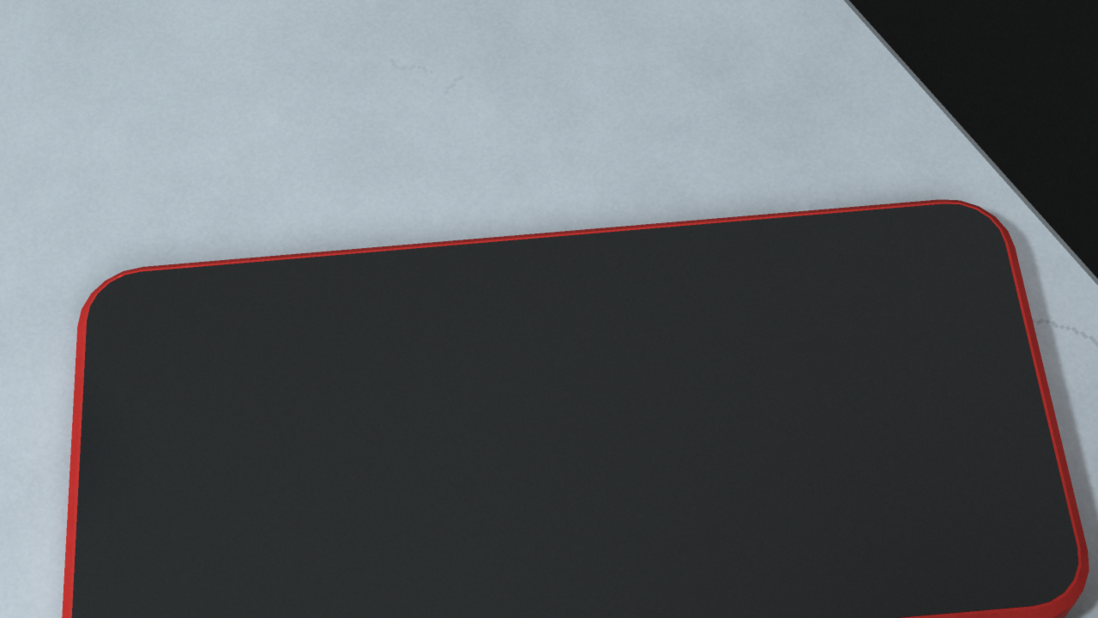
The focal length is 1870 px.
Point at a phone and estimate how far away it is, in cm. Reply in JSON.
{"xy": [578, 428], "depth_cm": 30.2}
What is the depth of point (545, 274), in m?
0.316
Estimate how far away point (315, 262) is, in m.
0.319
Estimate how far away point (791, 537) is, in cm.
29.1
